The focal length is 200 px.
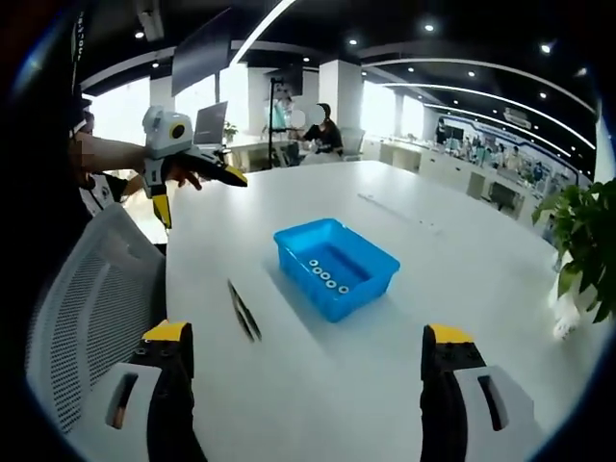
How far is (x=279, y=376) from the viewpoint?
0.582 feet

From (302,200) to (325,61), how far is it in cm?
440.6

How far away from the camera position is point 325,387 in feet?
0.551

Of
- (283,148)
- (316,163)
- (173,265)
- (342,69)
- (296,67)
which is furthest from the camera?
(342,69)

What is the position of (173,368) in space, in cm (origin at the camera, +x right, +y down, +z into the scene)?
(-5.5, 5.4, 5.5)

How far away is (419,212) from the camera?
1.807 feet

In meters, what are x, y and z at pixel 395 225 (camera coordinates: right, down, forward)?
(0.209, -0.024, 0.471)

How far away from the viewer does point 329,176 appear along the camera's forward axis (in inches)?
32.74

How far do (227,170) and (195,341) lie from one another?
9.77 inches

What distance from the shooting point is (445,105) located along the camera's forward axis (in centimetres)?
387.0

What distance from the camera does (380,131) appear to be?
404.6cm

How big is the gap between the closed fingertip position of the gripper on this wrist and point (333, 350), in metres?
0.112

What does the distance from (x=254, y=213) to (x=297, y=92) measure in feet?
5.421

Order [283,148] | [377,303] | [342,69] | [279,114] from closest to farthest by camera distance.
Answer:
[377,303] < [279,114] < [283,148] < [342,69]

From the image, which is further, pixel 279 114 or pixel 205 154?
pixel 279 114

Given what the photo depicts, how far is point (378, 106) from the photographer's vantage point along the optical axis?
3883 mm

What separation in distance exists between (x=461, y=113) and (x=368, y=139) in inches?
144.12

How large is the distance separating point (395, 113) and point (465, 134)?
1.935 metres

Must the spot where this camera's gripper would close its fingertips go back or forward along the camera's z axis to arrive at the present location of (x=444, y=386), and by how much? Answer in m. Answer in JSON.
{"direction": "back", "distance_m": 0.077}

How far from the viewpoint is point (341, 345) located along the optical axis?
21.4 centimetres

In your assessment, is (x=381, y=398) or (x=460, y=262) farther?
(x=460, y=262)

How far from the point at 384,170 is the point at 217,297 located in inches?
40.36

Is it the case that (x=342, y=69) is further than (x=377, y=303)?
Yes

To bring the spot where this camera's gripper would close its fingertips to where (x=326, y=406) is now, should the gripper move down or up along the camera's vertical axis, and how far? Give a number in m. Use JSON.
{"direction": "down", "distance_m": 0.108}

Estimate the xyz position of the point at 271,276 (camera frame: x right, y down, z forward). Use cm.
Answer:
(-6.1, 6.6, 31.7)

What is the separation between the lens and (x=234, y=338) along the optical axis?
215 millimetres

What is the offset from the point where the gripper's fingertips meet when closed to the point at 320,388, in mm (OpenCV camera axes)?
(7, 96, 41)
